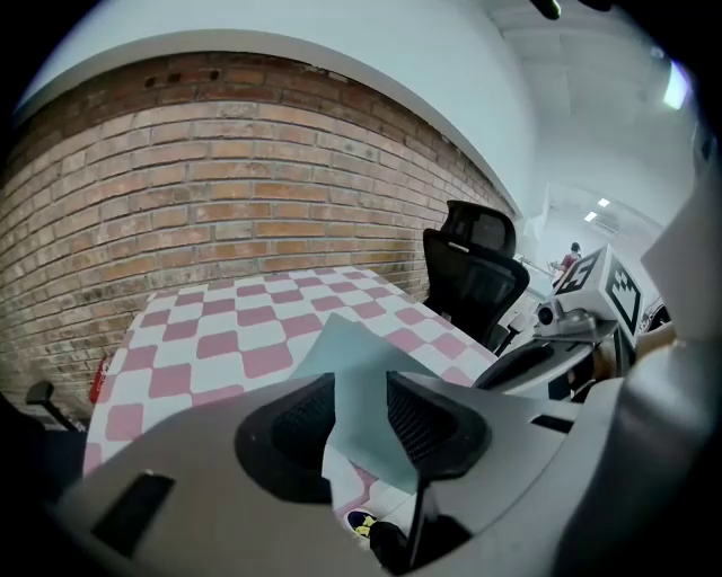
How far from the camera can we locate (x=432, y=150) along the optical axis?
652 mm

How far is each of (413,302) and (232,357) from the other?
1.576 ft

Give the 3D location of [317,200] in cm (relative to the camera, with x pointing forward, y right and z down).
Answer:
(51.6, -13.9, -29.9)

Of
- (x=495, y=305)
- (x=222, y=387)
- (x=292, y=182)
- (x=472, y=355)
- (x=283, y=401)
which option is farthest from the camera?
(x=495, y=305)

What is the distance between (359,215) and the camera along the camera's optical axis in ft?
2.058

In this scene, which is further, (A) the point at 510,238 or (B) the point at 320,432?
(A) the point at 510,238

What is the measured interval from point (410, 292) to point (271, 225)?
0.869 m

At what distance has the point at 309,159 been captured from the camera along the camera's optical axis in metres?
0.439

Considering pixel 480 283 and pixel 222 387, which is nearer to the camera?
pixel 222 387

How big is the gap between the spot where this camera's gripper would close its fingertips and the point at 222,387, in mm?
251

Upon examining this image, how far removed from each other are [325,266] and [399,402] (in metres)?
0.608

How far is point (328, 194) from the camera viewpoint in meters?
0.527

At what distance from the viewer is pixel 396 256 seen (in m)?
0.843

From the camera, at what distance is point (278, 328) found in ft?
1.097

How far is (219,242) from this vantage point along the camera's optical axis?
409mm

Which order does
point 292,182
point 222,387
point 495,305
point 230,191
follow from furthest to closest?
point 495,305 → point 292,182 → point 230,191 → point 222,387

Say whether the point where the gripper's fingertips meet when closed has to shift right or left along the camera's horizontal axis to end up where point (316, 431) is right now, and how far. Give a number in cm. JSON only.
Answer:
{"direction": "left", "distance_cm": 3.0}

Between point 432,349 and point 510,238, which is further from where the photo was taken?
point 510,238

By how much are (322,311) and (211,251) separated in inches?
15.09

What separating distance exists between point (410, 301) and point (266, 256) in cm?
48.3

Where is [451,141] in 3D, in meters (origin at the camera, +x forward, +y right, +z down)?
(0.631, 0.462, -0.749)

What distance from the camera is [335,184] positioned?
52.2 centimetres

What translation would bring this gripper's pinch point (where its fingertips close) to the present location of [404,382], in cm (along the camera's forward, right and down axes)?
(-2.9, 1.5, -0.5)

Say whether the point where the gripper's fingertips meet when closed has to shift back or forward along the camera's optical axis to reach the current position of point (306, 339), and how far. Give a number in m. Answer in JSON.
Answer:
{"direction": "forward", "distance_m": 0.211}

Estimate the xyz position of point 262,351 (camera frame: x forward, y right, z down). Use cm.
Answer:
(27.6, -17.7, 11.1)

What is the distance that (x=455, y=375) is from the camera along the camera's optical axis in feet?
0.927

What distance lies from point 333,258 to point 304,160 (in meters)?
0.357
